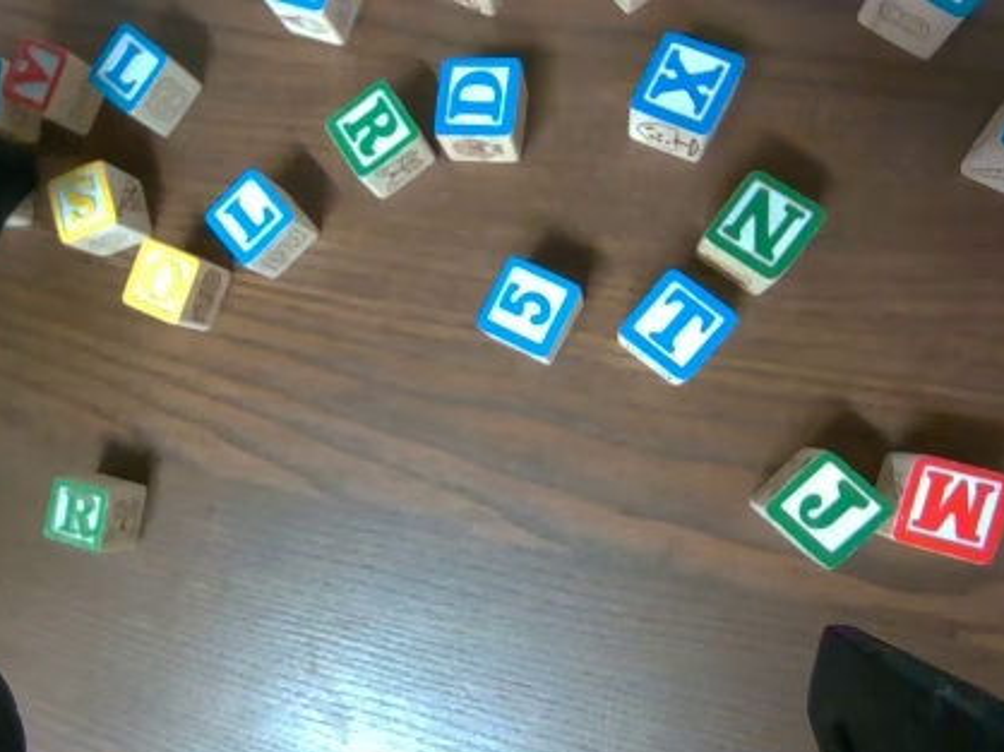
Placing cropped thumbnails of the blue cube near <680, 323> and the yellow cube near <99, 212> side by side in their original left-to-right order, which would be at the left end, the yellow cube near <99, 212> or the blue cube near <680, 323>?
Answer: The yellow cube
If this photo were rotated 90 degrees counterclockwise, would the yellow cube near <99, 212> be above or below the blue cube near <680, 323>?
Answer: Below
